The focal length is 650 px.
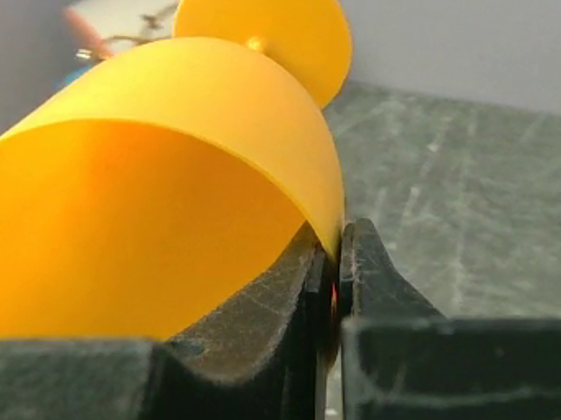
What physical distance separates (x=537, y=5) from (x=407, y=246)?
0.312 m

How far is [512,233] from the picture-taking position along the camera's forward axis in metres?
0.715

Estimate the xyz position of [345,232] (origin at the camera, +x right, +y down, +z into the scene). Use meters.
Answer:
(0.014, 0.004, 0.134)

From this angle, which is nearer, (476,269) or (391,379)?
(391,379)

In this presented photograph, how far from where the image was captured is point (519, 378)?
0.104 feet

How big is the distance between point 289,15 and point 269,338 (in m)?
0.206

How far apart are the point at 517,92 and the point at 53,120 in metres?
0.776

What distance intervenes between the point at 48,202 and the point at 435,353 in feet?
0.498

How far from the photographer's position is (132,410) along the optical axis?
34mm

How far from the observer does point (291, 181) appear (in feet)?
0.411

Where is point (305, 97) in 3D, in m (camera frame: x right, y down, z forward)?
(0.007, -0.029, 0.164)

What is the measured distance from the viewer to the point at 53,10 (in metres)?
0.934

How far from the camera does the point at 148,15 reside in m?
0.730

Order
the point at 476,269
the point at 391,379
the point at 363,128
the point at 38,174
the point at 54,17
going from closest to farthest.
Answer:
the point at 391,379 → the point at 38,174 → the point at 476,269 → the point at 363,128 → the point at 54,17

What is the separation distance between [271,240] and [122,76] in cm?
7.3

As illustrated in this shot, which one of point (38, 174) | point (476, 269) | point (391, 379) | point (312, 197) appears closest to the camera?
point (391, 379)

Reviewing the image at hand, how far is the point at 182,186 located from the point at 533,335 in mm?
170

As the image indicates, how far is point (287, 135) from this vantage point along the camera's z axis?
5.46 inches

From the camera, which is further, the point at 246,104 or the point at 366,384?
the point at 246,104

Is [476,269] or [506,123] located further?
[506,123]

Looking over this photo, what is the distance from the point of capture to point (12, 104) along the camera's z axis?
36.02 inches

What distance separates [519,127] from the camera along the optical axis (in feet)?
2.631

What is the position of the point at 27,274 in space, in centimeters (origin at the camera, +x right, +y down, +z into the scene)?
(-5.9, 1.5, 16.3)
